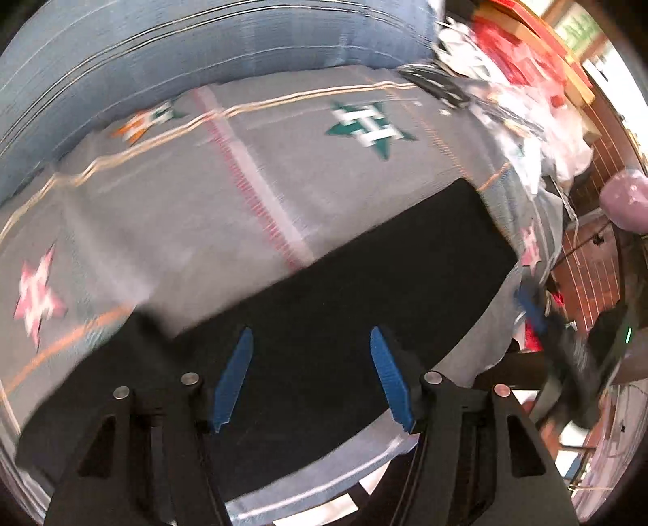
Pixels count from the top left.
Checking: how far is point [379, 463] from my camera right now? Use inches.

6.4 in

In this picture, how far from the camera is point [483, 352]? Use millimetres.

214 mm

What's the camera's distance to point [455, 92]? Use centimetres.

29.2 cm

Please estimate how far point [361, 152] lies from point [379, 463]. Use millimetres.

298 mm

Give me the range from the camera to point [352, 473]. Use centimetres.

15.7 cm

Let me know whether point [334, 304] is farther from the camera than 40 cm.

No

